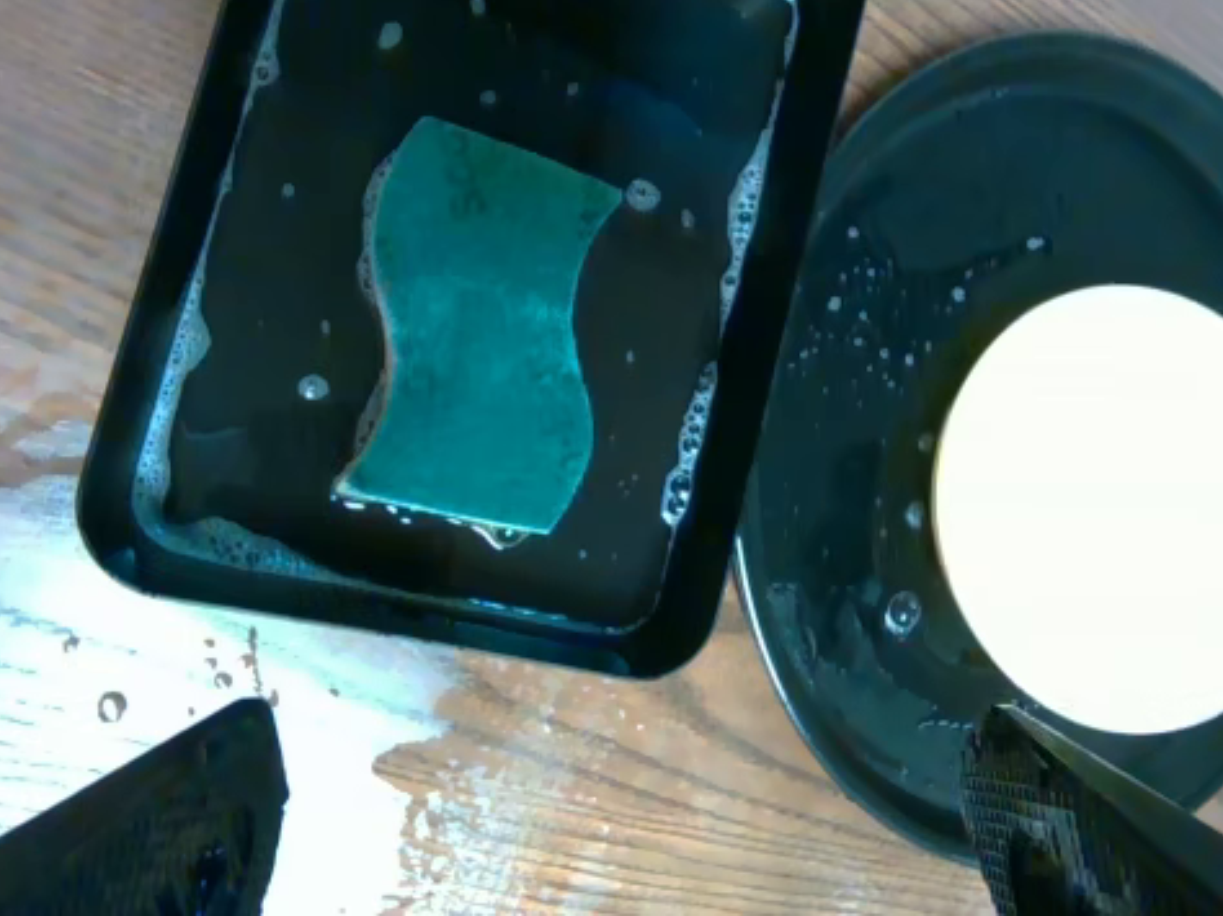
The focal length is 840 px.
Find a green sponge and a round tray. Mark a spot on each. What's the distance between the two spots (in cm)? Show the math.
Green sponge: pixel (470, 323), depth ≈ 27.7 cm
Round tray: pixel (852, 685), depth ≈ 34.2 cm
Offset across the image ≈ 19.9 cm
Depth offset = 34.2 − 27.7 = 6.5 cm
Distance = √(offset across the image² + depth offset²) = √(19.9² + 6.5²) = 20.9 cm
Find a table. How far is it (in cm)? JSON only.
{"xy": [617, 757], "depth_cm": 31.0}
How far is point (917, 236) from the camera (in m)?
0.344
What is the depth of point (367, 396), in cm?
26.8
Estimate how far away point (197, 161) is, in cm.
24.0
